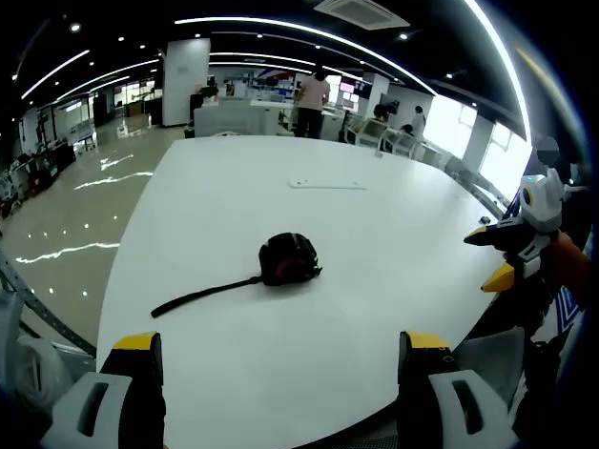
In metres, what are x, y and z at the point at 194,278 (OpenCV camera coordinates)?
(-0.177, 0.090, 0.299)

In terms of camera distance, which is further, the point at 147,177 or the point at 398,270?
the point at 147,177

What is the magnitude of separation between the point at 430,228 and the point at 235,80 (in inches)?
255.21

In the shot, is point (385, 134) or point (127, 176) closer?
point (127, 176)

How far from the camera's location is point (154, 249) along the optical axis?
0.324 metres

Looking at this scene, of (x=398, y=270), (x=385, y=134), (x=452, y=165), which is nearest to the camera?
(x=398, y=270)

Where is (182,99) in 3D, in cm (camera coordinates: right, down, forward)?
(-283.7, -318.3, 373.1)

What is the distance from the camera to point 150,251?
0.317m

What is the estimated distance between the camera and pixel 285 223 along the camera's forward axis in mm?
460

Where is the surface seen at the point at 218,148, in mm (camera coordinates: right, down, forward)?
(-347, -339, 795)

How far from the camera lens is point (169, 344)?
0.663 ft

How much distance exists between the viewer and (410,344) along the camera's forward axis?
78 millimetres

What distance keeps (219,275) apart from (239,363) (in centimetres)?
15.5

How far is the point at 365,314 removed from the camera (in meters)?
0.309

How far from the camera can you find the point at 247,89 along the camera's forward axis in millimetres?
4584

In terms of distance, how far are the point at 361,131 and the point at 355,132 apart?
204mm

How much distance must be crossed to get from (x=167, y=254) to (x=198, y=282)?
97mm

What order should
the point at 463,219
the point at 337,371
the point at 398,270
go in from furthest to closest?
the point at 463,219, the point at 398,270, the point at 337,371

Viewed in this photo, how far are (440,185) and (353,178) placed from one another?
832 millimetres

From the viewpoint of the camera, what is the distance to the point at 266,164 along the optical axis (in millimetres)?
711

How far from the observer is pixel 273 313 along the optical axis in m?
0.284

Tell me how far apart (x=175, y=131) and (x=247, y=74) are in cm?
287.3

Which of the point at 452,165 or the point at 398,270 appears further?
the point at 452,165
